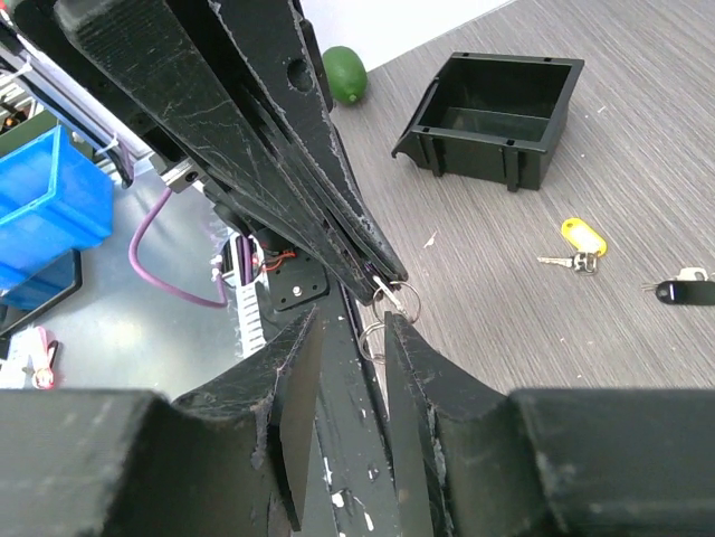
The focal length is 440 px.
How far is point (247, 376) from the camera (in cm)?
8.8
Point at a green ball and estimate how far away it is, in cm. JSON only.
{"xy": [344, 73], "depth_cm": 58.4}
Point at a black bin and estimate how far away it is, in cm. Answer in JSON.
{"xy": [492, 103], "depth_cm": 52.7}
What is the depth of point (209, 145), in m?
0.12
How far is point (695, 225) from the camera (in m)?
0.40
